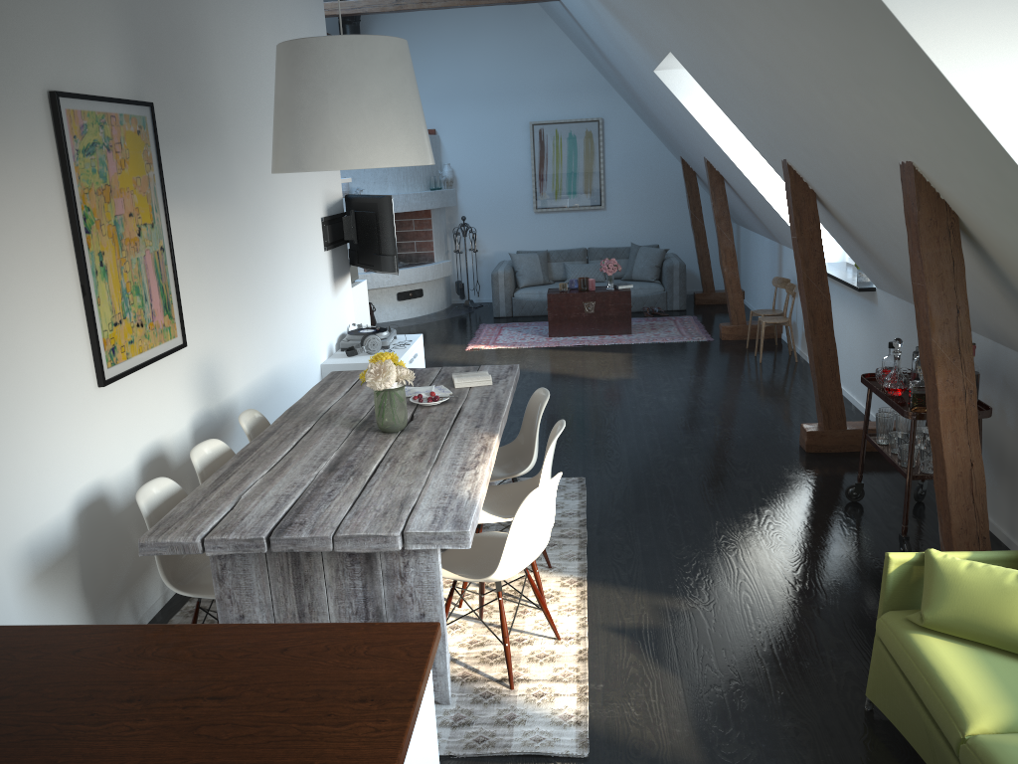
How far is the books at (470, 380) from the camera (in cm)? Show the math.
Edges: (453, 380), (491, 377)
Actual size ≈ 21.4 cm
Apparent size = √((491 - 453)² + (380 - 377)²) = 38 px
Focal length ≈ 880 px
Depth = focal length × actual size / apparent size = 880 × 21.4 / 38 = 495.6 cm
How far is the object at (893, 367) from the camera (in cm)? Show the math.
Edges: (898, 338), (891, 395)
Actual size ≈ 28.9 cm
Apparent size = √((898 - 891)² + (395 - 338)²) = 57 px
Depth = focal length × actual size / apparent size = 880 × 28.9 / 57 = 446.2 cm
